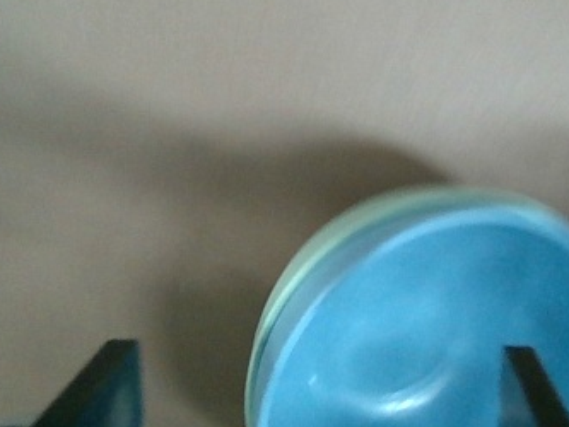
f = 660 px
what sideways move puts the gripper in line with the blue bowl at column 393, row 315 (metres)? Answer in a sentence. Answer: In the left-right direction, the blue bowl at column 393, row 315 is displaced from the claw by 0.022 metres to the right.
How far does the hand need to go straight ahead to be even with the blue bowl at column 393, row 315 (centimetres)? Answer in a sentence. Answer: Ignoring sideways offset, the blue bowl at column 393, row 315 is ahead of the fingertips along the approach axis by 8.3 centimetres.
